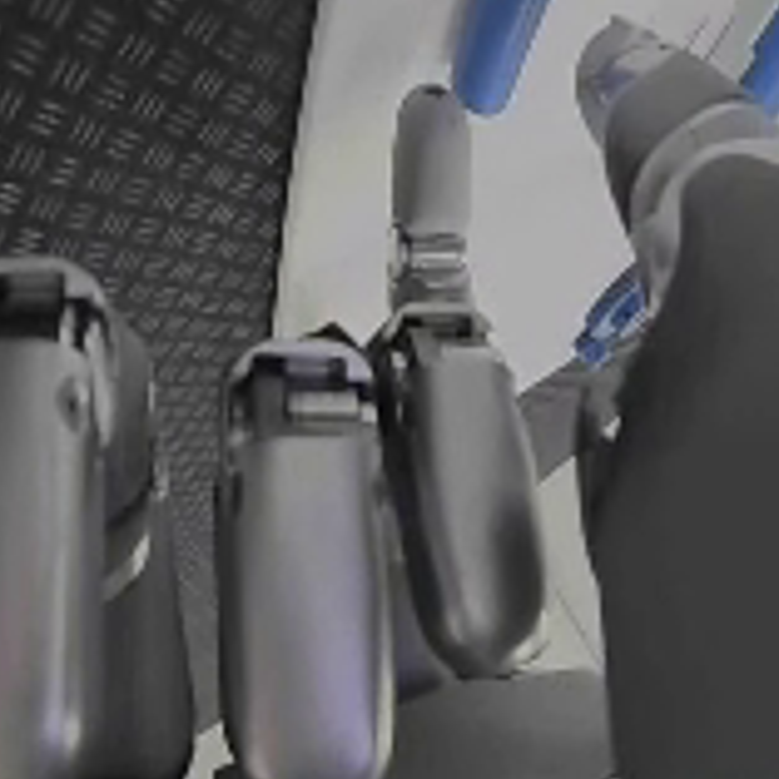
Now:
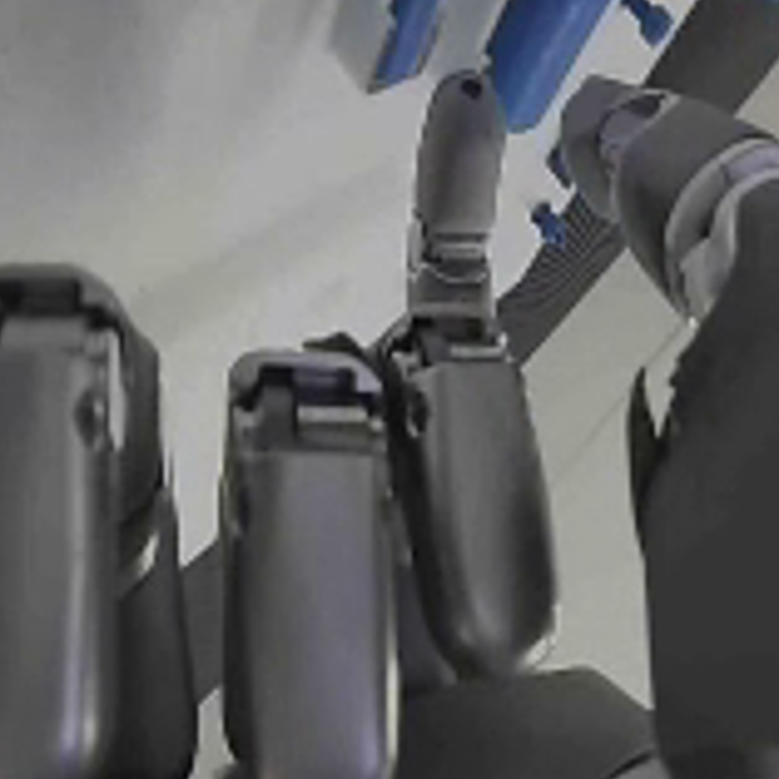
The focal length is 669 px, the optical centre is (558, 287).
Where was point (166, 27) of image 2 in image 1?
out of view
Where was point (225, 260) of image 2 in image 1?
[534, 182]
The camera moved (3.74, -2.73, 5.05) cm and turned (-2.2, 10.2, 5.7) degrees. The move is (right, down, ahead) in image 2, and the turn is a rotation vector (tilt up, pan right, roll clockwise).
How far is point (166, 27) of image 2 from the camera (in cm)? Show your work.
In image 1: out of view, so can't triangulate
Depth ≈ 9.6 cm
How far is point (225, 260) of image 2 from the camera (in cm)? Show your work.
In image 1: (534, 182)
Lens distortion: too large to triangulate
Depth ≈ 16.2 cm
